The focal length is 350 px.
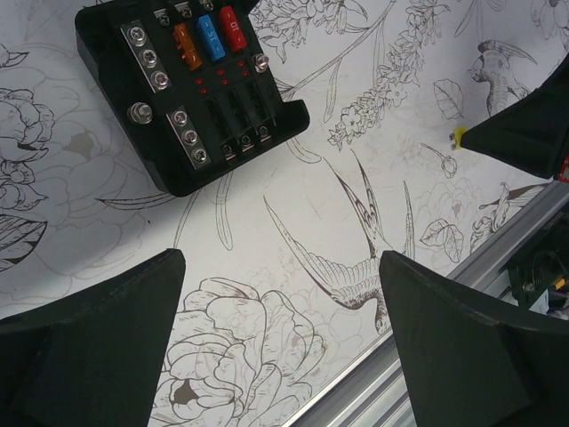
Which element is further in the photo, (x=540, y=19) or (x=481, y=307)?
(x=540, y=19)

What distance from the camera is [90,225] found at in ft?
0.58

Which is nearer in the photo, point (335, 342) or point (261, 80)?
point (261, 80)

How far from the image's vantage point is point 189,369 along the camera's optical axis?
0.21 metres

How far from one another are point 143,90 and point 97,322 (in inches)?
4.60

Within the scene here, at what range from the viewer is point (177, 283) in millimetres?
142

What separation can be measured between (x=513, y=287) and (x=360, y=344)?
8.97 inches

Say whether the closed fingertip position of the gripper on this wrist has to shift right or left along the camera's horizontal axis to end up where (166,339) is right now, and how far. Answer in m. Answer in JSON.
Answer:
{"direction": "left", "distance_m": 0.038}

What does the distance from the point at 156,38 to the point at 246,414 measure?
23.3 centimetres

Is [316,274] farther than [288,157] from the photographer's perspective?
Yes

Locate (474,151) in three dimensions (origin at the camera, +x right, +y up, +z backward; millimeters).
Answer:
(182, 61, -333)

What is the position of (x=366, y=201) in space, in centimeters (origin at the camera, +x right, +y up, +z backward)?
(6.3, 1.0, -27.0)

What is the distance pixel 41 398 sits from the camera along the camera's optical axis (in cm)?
6.5

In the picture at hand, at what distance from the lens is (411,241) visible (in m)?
0.30

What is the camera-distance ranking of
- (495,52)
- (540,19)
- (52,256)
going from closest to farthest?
(52,256) → (495,52) → (540,19)

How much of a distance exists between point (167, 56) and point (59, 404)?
0.15 metres

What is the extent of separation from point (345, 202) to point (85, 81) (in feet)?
0.58

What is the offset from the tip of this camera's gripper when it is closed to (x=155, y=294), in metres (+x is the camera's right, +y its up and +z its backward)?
(-0.038, -0.009, 0.033)

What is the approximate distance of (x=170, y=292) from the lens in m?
0.13

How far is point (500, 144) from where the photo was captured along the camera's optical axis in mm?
279

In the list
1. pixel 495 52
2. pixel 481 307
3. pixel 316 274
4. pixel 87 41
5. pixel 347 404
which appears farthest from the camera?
pixel 495 52

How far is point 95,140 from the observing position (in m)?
0.17

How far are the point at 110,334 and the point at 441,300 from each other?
8.6 cm

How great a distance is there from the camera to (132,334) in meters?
0.10

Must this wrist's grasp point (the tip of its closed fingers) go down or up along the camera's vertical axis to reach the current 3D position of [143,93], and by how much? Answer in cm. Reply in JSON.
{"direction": "up", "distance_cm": 7.4}

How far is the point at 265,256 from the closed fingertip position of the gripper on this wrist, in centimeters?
8.1

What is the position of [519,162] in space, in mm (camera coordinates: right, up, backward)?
(185, 41, -271)
